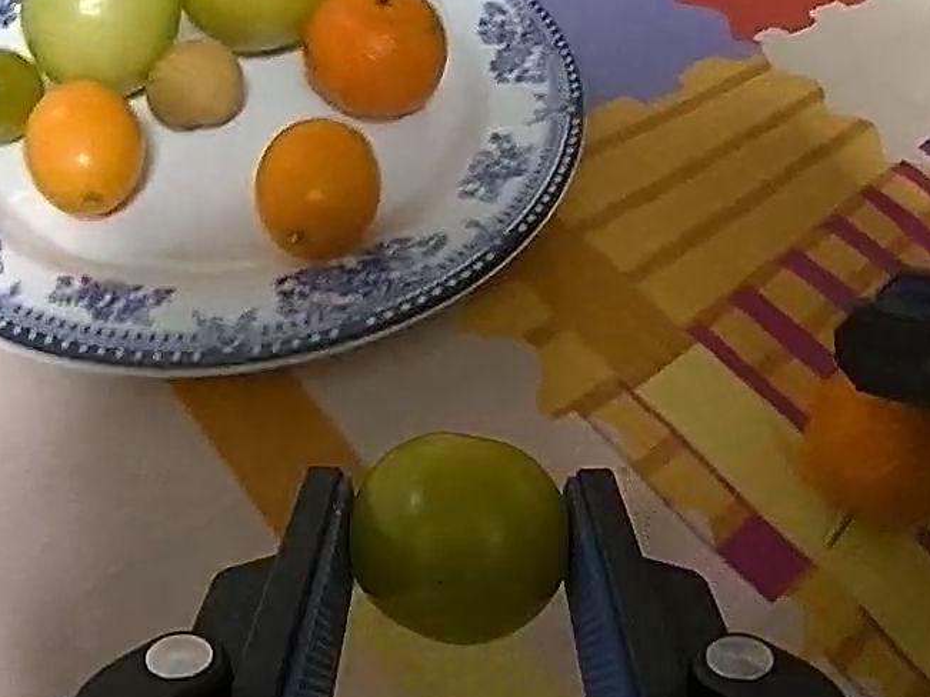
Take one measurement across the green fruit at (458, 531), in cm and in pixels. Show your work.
Actual size ≈ 2.8 cm
Endpoints: (458, 433), (458, 646)
Size in pixels = 646 - 433 = 213 px
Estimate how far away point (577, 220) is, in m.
0.241
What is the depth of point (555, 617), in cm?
16.7
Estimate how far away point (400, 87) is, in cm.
24.3
